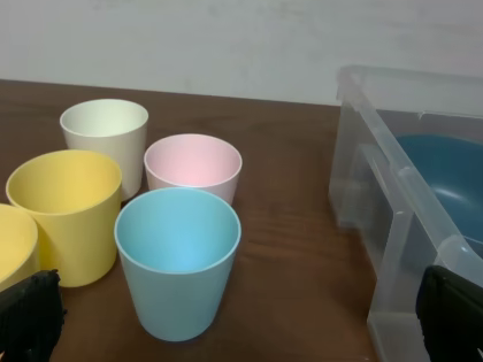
Ignoring horizontal offset, is the pink cup at (x=190, y=160) down or up from the blue cup at (x=177, y=224) in the frame? -> up
Going by the photo, to move the blue cup at (x=177, y=224) to where the yellow cup at (x=62, y=185) is, would you go right or left? -> left
If the yellow cup at (x=62, y=185) stays put, which way does the pink cup at (x=190, y=160) go to reach it, right or left? -> left
Along the gripper's pointing axis, does a displacement of 50 cm leave the fingertips short of the plane level with the pink cup at (x=190, y=160)? Reply YES or NO. -> NO
